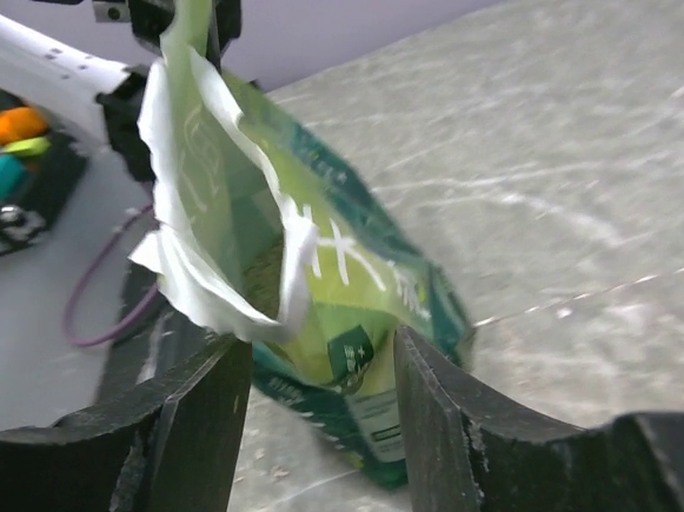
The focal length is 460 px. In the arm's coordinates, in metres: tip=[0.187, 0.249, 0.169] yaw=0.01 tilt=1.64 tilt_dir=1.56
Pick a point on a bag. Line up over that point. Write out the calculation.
Bag: pixel (237, 164)
Going straight down, the gripper lands at: (419, 500)
Gap right in the image ≈ -0.019 m
Gap up in the image ≈ 0.051 m
Image right, in the arm's axes = (cos(yaw), sin(yaw)) = (cos(0.01), sin(0.01)) = (1.000, 0.010)
Image up, in the arm's axes = (-sin(yaw), cos(yaw)) = (-0.010, 1.000)
Move = gap right * image right + gap up * image up = -0.019 * (1.000, 0.010) + 0.051 * (-0.010, 1.000) = (-0.020, 0.051) m
Target = tip + move = (0.187, 0.249) + (-0.020, 0.051) = (0.167, 0.300) m
Distance to move = sqrt((-0.020)^2 + 0.051^2) = 0.055 m
Already lined up (within 0.02 m)? 0.055 >= 0.02, so no
